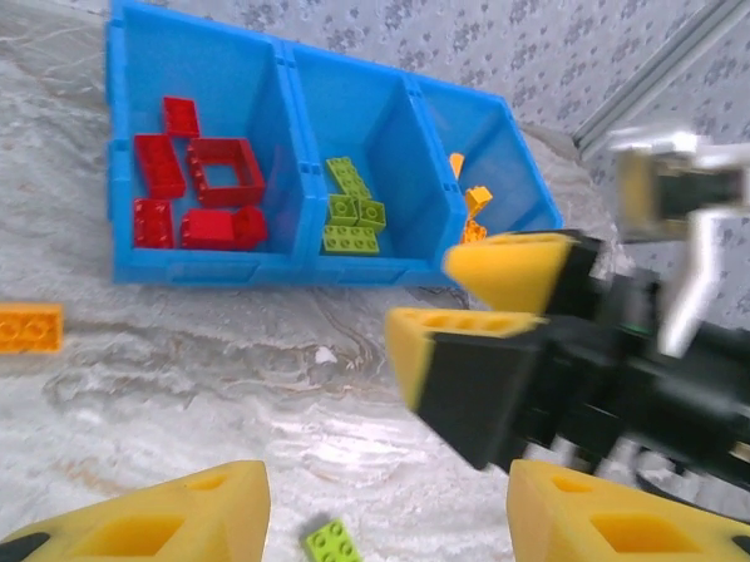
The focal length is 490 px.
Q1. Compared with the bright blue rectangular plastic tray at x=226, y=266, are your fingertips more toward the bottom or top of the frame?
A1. Bottom

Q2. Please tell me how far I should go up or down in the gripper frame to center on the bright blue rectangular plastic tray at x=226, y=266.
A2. 7.9 cm down

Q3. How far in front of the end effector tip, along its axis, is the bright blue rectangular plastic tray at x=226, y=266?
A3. About 31.3 cm

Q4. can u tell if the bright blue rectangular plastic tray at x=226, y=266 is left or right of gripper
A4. Left

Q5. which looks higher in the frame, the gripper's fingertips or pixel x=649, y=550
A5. The gripper's fingertips

